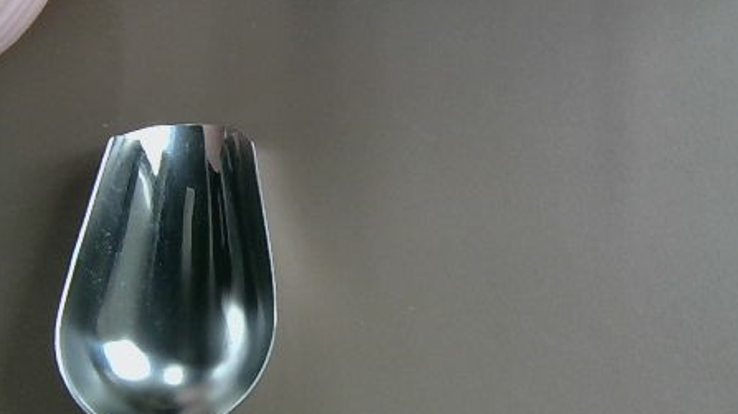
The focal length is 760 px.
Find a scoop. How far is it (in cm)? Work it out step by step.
Pixel: (167, 307)
Edge pixels: (56, 342), (248, 390)
Size in pixels = √((248 − 56)² + (390 − 342)²) = 198 px
True size ≈ 8.7 cm
Depth = focal length × true size / size in pixels = 760 × 8.7 / 198 = 33.4 cm
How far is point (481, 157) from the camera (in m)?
0.37
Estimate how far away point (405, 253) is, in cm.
37.2
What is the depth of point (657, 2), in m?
0.37
